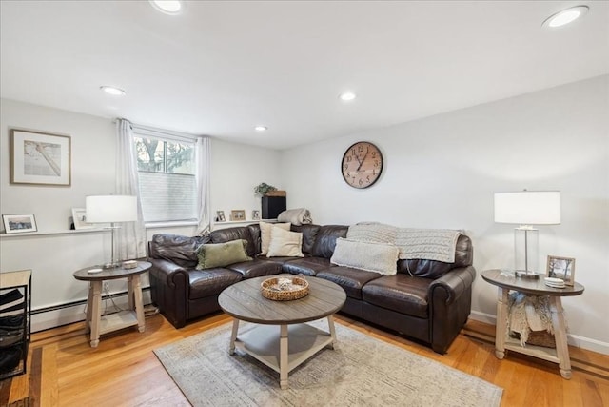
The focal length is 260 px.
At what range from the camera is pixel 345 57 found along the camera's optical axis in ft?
5.97

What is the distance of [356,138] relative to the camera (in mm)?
3795

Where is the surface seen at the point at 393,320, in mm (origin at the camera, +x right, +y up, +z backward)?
(831, -1094, -2385)

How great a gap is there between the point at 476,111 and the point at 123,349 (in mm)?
4161

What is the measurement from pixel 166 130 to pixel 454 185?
375 cm

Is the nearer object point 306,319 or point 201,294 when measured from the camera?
point 306,319

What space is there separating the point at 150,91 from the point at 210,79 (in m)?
0.64

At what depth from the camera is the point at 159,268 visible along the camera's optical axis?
279 cm

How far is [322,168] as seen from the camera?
4.27 metres

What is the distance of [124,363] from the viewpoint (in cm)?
204

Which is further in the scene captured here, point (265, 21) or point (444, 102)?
point (444, 102)

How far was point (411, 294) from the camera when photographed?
227 cm

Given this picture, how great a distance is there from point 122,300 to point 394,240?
3357 millimetres

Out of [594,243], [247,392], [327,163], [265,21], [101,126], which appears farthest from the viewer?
[327,163]

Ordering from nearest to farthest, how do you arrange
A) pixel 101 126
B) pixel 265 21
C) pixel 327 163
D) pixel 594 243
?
pixel 265 21
pixel 594 243
pixel 101 126
pixel 327 163

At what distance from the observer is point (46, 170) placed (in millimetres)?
2686

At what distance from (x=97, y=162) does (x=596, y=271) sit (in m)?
5.07

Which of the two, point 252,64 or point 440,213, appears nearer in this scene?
point 252,64

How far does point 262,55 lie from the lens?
5.85 ft

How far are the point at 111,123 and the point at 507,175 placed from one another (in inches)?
176

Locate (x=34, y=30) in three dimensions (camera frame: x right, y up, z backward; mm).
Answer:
(-1596, 1024, -1510)

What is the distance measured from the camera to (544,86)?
90.8 inches

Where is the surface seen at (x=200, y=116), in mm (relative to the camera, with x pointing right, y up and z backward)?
(-1222, 1016, -2994)
